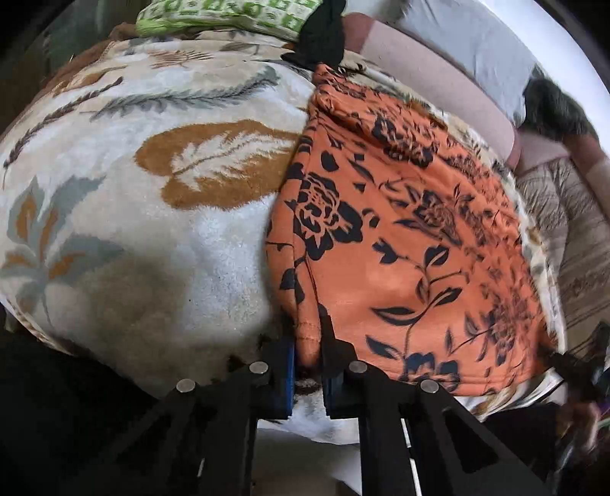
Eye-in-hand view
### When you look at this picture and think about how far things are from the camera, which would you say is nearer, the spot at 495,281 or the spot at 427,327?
the spot at 427,327

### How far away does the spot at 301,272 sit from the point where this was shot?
122 mm

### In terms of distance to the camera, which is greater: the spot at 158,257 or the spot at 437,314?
the spot at 437,314

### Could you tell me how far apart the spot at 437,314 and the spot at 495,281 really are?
137 mm

